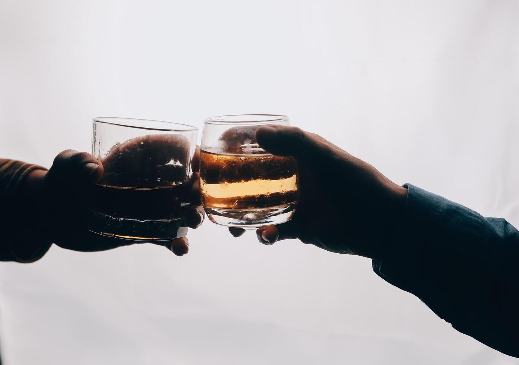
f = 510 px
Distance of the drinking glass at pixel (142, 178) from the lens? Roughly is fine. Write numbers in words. thirty-nine centimetres
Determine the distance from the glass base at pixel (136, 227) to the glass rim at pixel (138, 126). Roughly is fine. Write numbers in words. ten centimetres
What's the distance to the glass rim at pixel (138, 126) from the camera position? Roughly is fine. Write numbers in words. forty-four centimetres
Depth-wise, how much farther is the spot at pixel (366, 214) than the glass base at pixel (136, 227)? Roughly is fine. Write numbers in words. seven centimetres
